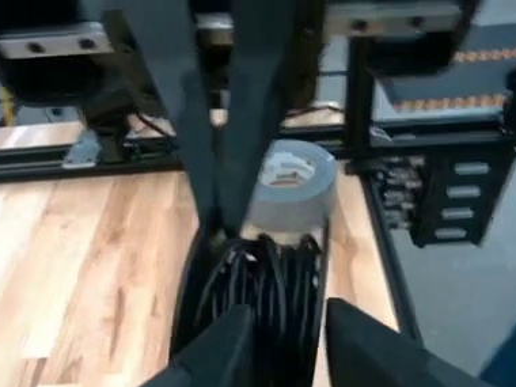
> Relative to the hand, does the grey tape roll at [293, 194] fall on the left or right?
Right!
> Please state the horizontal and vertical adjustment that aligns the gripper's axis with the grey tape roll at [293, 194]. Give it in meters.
Shift 0.049 meters to the right and 0.069 meters down.
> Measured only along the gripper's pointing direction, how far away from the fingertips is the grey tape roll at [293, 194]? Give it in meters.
0.441 meters along the approach axis.
